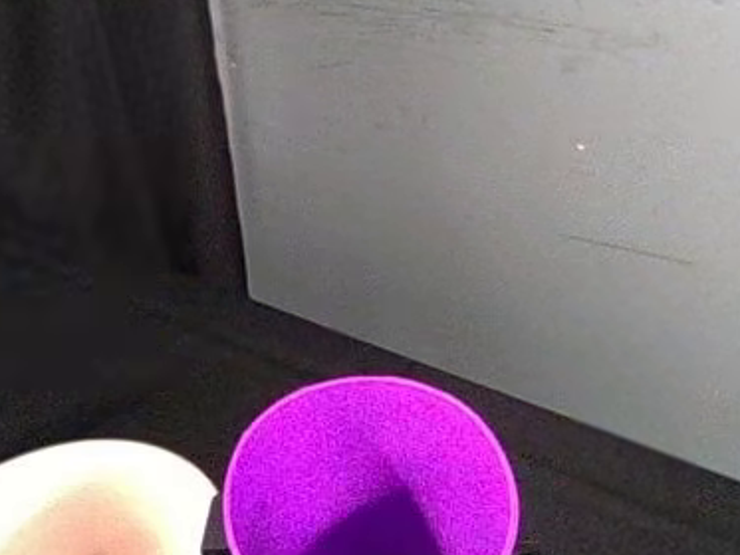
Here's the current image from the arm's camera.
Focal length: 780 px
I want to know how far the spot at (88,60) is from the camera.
Roughly 81.9 cm from the viewpoint.

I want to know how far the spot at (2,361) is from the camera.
Roughly 52.2 cm from the viewpoint.

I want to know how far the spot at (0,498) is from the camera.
Roughly 32.7 cm from the viewpoint.

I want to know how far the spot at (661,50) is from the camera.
Roughly 61.8 cm from the viewpoint.

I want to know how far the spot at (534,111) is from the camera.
Roughly 69.8 cm from the viewpoint.

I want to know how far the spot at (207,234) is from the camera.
Roughly 92.7 cm from the viewpoint.

